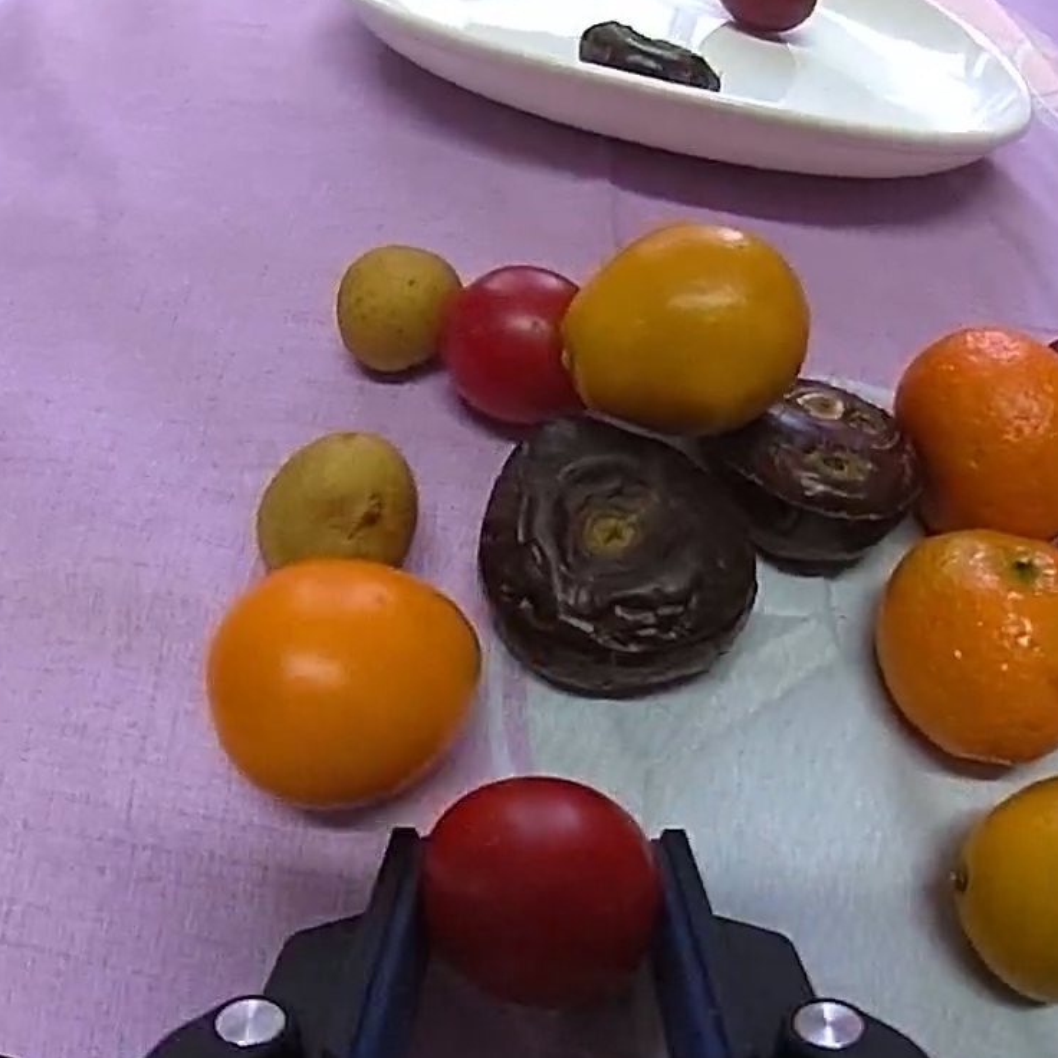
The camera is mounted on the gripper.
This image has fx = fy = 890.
If a photographer sorted just the dark dried fruit seen at (646, 55) and the red tomato seen at (539, 890) into near and far layers, would the dark dried fruit seen at (646, 55) go in the foreground or the background?
Answer: the background
If the white oval plate seen at (835, 127) swapped spots with whatever lies at the centre of the frame, would the white oval plate seen at (835, 127) head left or right?
Answer: left
Rebuilding this photo as paper cutout layers, should the red tomato seen at (539, 890) be placed in front of the dark dried fruit seen at (646, 55)?
Answer: yes
